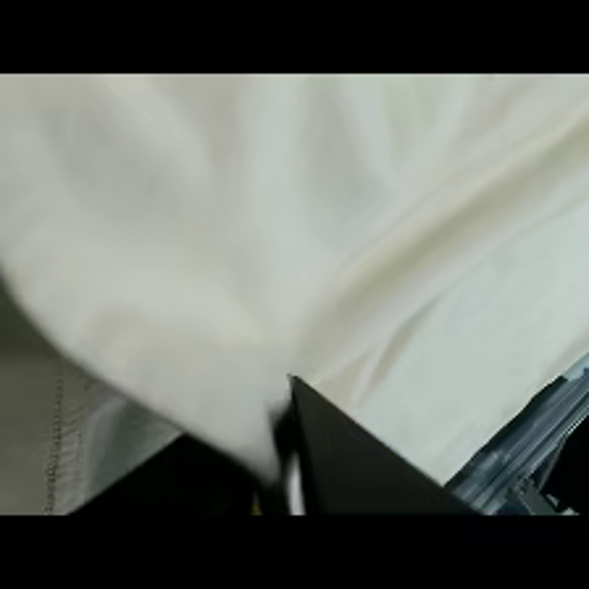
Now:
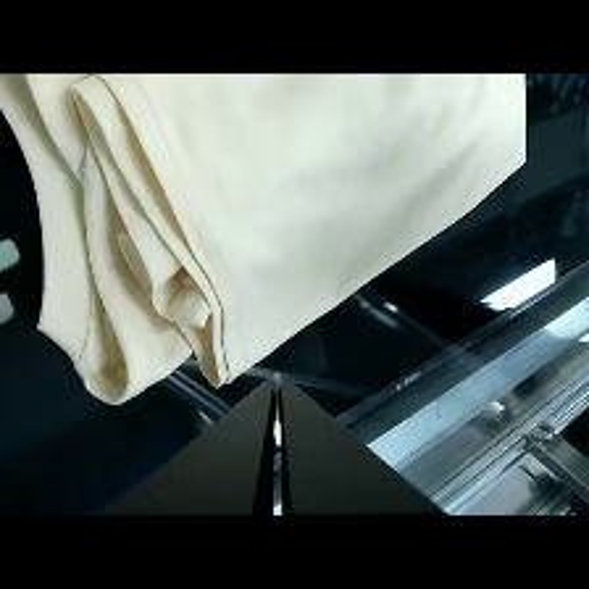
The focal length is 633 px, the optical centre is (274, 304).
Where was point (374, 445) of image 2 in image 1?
hidden
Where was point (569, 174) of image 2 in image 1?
out of view
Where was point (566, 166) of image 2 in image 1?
out of view
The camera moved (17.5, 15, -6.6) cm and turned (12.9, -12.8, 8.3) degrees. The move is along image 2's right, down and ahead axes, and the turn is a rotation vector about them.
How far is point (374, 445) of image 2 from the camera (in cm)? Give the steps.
Same point in image 1: hidden, so can't triangulate
Depth by eye ≈ 48.4 cm
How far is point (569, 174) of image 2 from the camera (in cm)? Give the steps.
Same point in image 1: out of view, so can't triangulate
Depth by eye ≈ 55.4 cm
